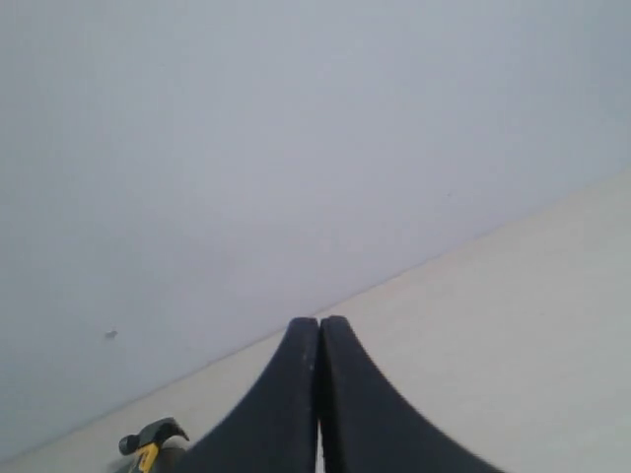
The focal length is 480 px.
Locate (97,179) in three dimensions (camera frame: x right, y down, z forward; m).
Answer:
(-0.285, -0.050, 0.645)

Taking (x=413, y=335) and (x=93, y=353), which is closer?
(x=413, y=335)

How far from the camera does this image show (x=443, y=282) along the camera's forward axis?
0.63 m

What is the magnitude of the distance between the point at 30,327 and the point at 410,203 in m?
0.59

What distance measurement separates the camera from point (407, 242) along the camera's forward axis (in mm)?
684

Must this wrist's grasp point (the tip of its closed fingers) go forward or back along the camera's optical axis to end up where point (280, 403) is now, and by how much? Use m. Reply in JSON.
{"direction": "back", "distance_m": 0.041}

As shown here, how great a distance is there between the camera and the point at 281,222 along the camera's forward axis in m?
0.67

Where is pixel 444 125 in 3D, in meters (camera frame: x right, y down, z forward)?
(0.165, -0.117, 0.616)

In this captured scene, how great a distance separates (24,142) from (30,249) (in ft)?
0.51

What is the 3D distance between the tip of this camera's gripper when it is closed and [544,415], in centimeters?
34.7

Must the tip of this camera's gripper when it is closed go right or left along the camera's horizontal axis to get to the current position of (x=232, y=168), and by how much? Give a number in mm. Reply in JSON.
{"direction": "left", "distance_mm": 109}

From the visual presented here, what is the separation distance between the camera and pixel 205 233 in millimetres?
676

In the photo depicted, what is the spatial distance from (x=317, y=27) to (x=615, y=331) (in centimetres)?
43.4

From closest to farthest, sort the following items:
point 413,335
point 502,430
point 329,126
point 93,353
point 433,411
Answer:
point 502,430
point 433,411
point 413,335
point 329,126
point 93,353

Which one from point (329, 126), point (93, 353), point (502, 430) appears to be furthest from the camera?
point (93, 353)

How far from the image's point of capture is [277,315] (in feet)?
2.40

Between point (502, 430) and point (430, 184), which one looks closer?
point (502, 430)

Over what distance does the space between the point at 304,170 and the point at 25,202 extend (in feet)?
1.24

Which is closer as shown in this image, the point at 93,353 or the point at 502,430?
the point at 502,430

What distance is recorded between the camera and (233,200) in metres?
0.66

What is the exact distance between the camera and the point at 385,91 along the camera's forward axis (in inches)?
23.54

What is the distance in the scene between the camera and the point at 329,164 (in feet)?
2.09

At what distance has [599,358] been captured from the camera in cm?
40.8

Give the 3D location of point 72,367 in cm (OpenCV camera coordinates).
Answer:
(-37.7, 23.3, 76.7)

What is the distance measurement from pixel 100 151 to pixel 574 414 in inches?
23.10

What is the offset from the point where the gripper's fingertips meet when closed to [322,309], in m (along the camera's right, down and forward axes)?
(0.012, 0.104, 0.605)

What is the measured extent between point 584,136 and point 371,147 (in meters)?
0.27
